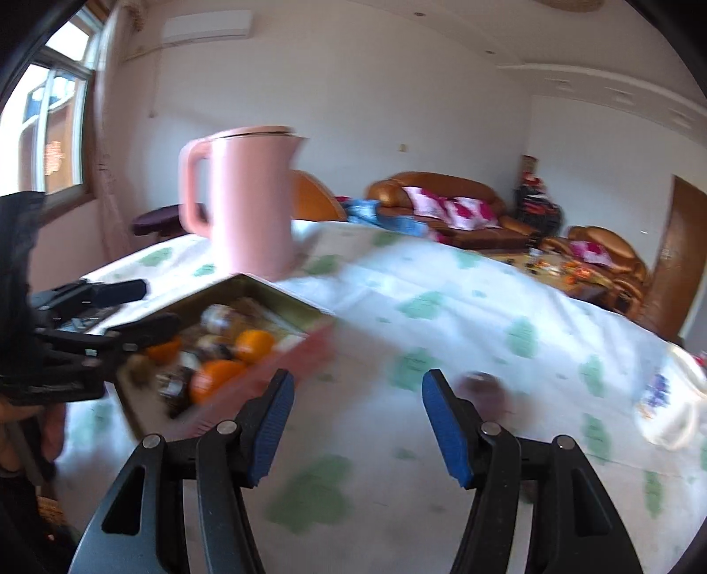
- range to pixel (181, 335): 263 mm.
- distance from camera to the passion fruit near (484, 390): 181 mm.
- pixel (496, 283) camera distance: 350 mm.
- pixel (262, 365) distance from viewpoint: 185 mm.
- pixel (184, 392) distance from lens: 168 mm.
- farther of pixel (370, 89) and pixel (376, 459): Pixel (370, 89).
